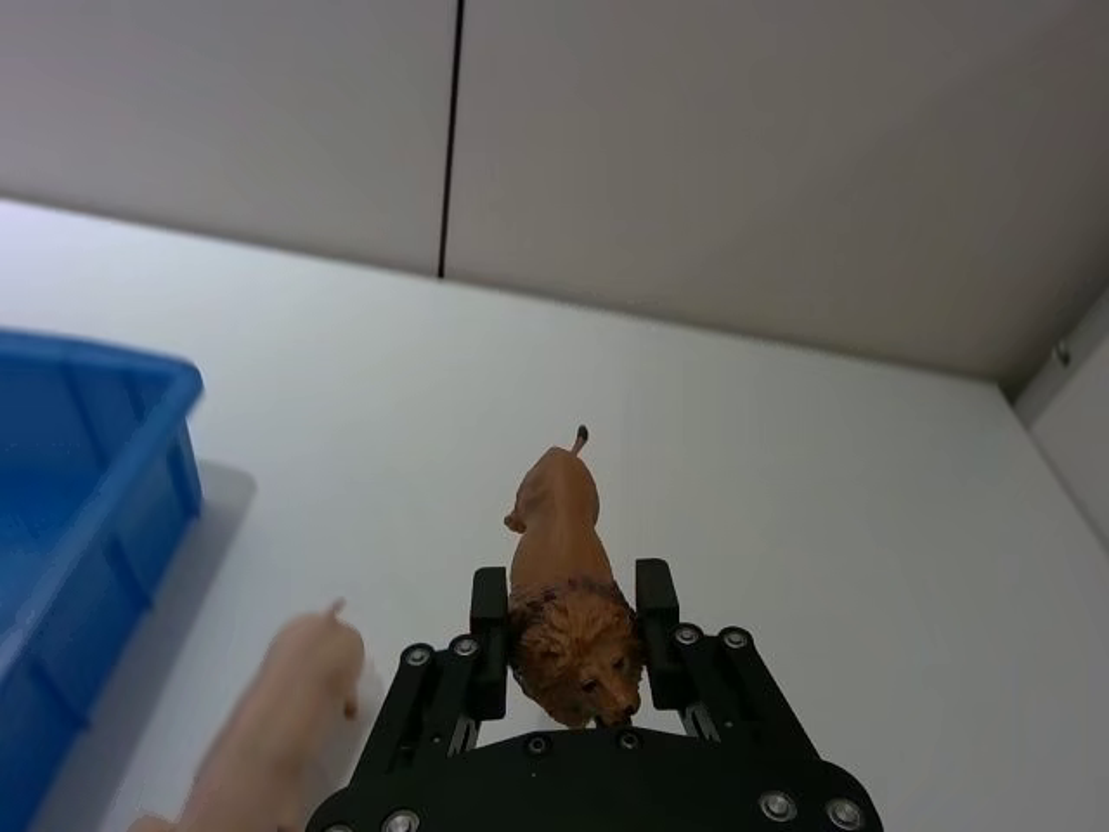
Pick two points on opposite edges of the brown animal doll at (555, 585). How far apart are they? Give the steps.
Physical size: about 2.4 cm
Edge pixels: (510, 596), (610, 573)
Size in the image = sqrt((610 - 510)^2 + (596 - 573)^2) = 103 px
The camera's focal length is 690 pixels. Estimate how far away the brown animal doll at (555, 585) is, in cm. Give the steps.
Depth = focal length * physical size / size in the image = 690 * 2.4 / 103 = 16.1 cm
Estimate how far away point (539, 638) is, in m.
0.154
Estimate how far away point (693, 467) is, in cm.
39.4
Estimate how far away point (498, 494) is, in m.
0.352
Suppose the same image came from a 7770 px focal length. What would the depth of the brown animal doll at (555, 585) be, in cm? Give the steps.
Depth = focal length * physical size / size in the image = 7770 * 2.4 / 103 = 181.0 cm
